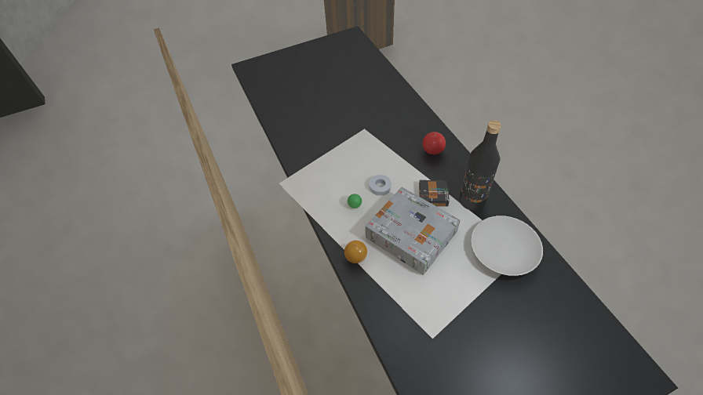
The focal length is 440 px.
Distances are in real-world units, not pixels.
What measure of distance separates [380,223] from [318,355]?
3.319ft

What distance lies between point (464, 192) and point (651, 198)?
1.728 meters

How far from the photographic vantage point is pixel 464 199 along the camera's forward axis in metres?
1.253

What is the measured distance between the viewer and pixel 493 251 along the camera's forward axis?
1.182 meters

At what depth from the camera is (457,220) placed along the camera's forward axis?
1181mm

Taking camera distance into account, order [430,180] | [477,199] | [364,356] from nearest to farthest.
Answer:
[477,199] < [430,180] < [364,356]

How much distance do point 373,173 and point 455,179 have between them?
0.826 ft

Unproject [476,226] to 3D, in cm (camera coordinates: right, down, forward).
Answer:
(33.9, 7.8, 119.5)

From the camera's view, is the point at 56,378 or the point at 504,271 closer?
the point at 504,271

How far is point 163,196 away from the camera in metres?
2.532

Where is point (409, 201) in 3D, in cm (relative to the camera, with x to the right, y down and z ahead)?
(16.0, 1.2, 122.5)

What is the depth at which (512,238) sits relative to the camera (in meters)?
1.203

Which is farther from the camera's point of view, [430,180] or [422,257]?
[430,180]

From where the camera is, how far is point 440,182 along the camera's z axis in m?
1.303

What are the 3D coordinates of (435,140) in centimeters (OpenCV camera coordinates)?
(25.7, -17.5, 136.0)

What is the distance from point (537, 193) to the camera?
2.433m

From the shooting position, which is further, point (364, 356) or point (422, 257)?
point (364, 356)

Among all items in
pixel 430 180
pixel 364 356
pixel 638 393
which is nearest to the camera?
pixel 638 393

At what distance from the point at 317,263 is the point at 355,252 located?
1.115 m

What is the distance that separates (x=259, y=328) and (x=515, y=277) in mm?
666

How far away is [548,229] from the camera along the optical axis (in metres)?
2.290

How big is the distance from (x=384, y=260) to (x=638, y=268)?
1.619 metres

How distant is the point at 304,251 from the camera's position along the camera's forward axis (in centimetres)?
227.2
